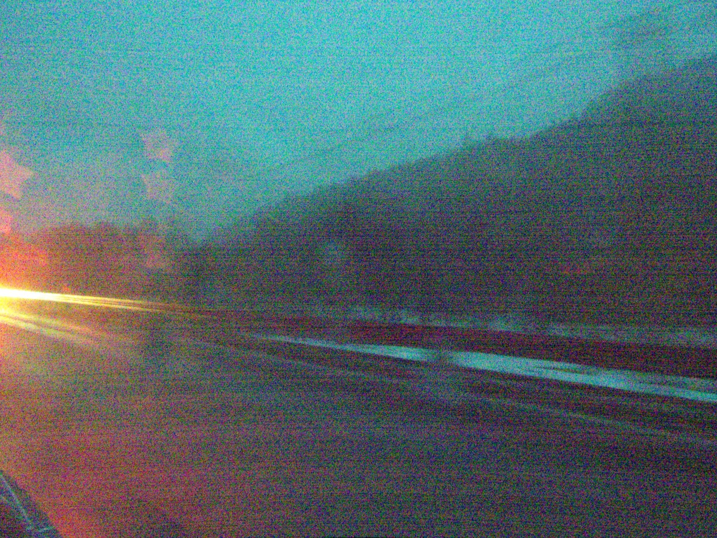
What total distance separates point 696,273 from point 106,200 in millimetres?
78535

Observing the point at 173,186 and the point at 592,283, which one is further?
the point at 592,283

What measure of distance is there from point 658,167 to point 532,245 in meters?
61.9

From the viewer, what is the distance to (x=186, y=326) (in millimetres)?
13909

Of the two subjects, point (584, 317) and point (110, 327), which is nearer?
point (110, 327)

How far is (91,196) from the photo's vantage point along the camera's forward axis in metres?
3.52

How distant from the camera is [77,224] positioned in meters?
79.5

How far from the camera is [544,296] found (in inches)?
2599

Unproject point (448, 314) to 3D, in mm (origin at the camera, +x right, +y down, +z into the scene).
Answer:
(15500, 7608, 76563)

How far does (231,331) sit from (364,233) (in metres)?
45.4

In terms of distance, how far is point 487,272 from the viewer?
237 ft

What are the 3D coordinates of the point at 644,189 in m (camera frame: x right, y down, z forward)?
(6.08, -1.63, 9.40)

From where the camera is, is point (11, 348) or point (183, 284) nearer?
point (11, 348)

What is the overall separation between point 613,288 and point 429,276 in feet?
95.1

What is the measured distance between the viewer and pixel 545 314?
224 ft

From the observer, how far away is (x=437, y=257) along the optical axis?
254 feet

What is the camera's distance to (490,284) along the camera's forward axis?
70.8 meters

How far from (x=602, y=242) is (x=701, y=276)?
20.4 m

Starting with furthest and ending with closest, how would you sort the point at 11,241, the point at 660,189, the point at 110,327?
1. the point at 11,241
2. the point at 110,327
3. the point at 660,189

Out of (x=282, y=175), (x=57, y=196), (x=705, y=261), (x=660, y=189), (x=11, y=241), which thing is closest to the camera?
(x=282, y=175)

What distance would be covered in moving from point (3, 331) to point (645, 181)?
16.8 meters

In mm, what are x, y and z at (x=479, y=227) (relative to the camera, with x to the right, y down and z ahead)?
(21020, -6863, 77020)

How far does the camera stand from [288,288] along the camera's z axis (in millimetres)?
66504
